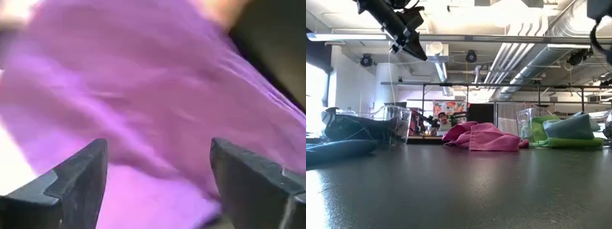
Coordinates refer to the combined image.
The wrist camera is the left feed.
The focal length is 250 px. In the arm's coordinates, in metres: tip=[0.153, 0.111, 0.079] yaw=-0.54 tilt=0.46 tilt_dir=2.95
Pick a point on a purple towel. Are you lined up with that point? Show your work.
Purple towel: at (149, 91)
Going straight down, the gripper lands at: (201, 82)
Offset right in the image ≈ -0.038 m
Offset up in the image ≈ -0.013 m
Image right, in the arm's axes = (cos(yaw), sin(yaw)) = (cos(-0.54), sin(-0.54)) = (0.858, -0.514)
Image up, in the arm's axes = (-sin(yaw), cos(yaw)) = (0.514, 0.858)
Move = offset right × image right + offset up × image up = -0.038 × (0.858, -0.514) + (-0.013) × (0.514, 0.858) = (-0.039, 0.008) m
New position = tip + move = (0.153, 0.111) + (-0.039, 0.008) = (0.114, 0.119) m
Distance to move = √((-0.039)² + 0.008²) = 0.040 m
Lined up (within 0.02 m)? 0.040 ≥ 0.02, so no
